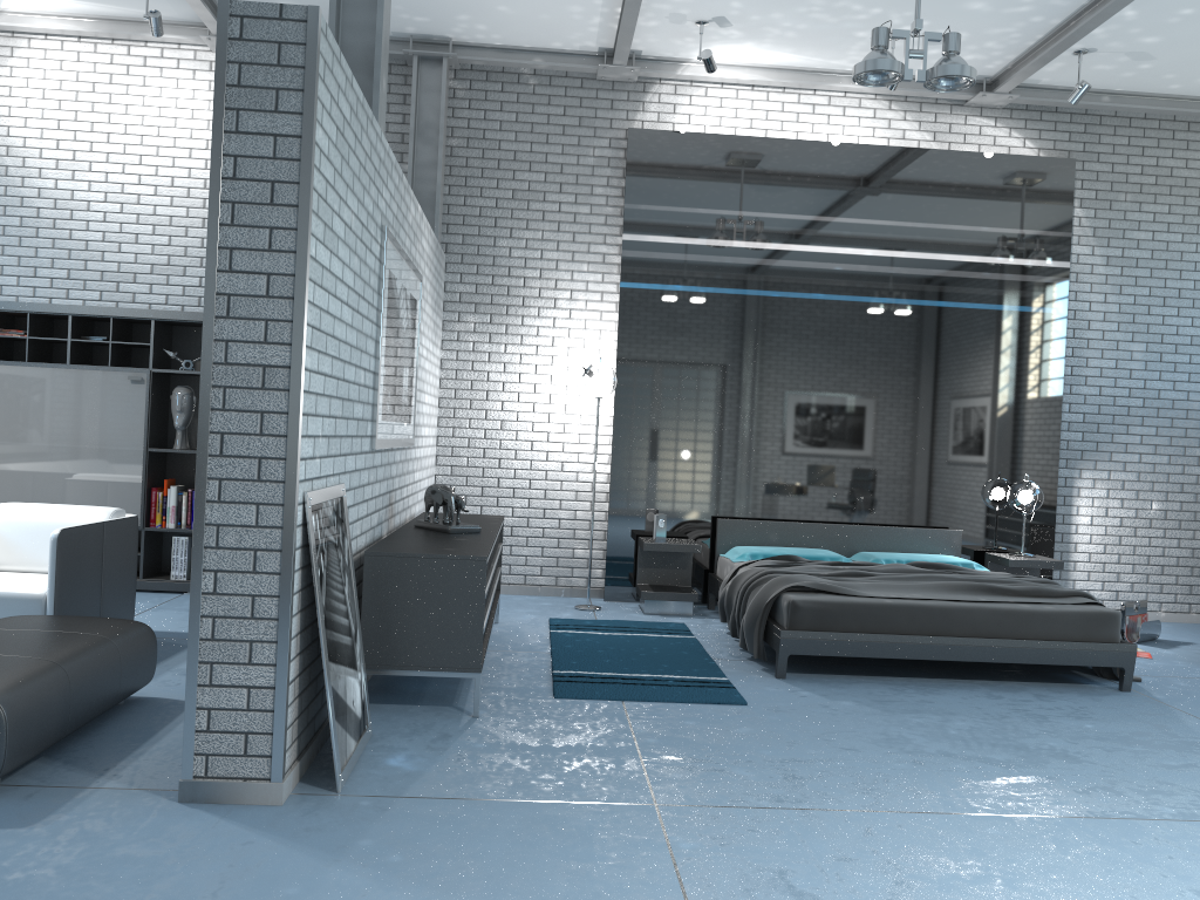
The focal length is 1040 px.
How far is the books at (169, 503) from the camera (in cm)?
718.0
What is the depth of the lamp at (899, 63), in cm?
702.9
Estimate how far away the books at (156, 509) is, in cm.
717.6
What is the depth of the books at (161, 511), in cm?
717.0
